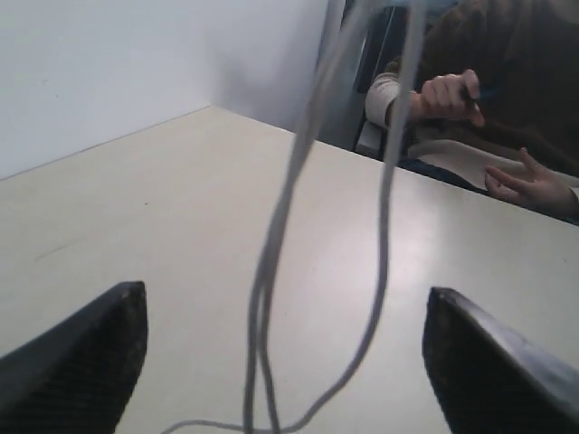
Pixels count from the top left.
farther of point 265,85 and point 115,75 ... Point 265,85
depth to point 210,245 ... 461mm
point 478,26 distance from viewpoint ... 964mm
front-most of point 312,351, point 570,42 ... Point 312,351
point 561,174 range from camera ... 909mm
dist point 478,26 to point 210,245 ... 815mm
